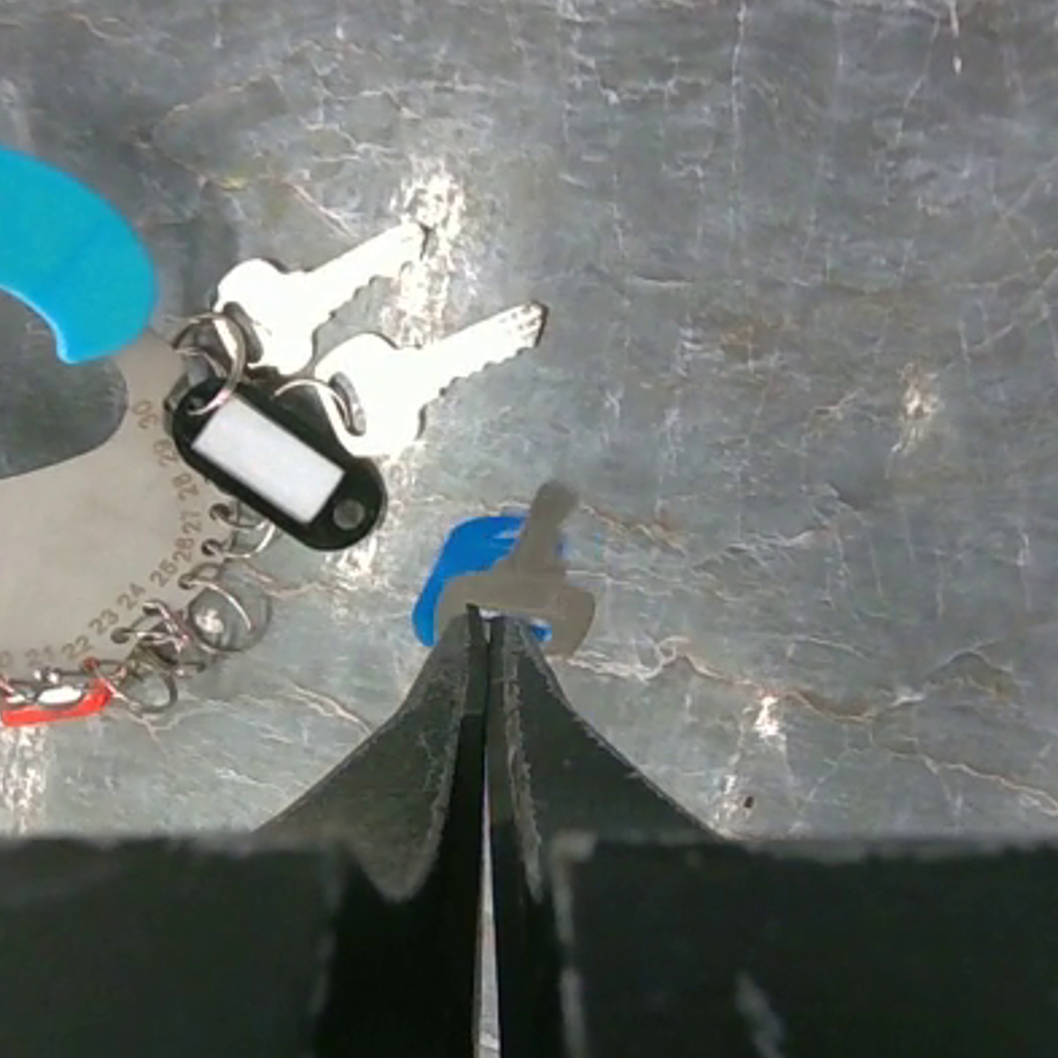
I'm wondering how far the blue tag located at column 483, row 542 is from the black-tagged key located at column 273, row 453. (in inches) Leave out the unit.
1.9
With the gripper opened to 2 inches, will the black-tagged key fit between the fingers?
yes
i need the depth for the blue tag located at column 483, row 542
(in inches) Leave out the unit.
8.8
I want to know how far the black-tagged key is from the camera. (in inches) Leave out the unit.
8.8
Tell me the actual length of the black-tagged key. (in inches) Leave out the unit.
1.9
